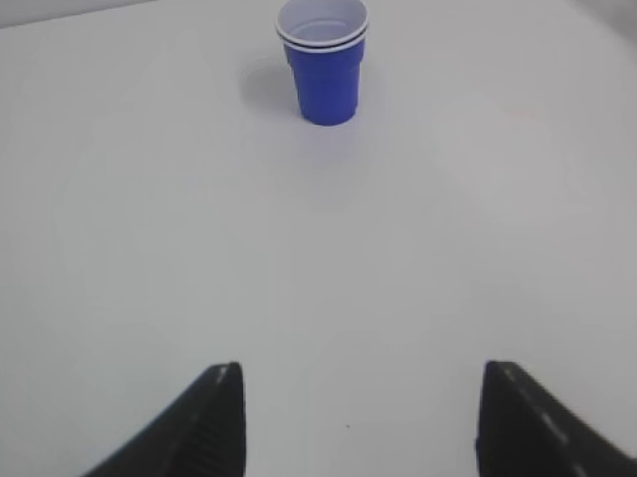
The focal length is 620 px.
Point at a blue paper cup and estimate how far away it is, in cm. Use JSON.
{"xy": [323, 57], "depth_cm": 46.7}
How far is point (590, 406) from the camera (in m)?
0.361
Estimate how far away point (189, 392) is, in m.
0.103
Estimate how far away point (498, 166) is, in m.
0.488
